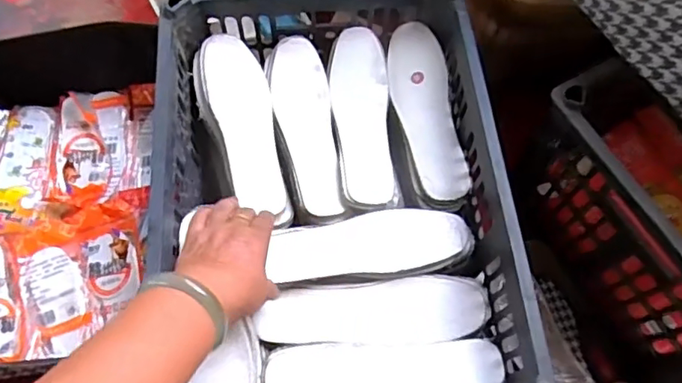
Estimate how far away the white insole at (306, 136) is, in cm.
66.5
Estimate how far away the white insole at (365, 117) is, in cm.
66.1
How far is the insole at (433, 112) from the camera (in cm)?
66.8
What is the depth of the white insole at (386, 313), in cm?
57.9
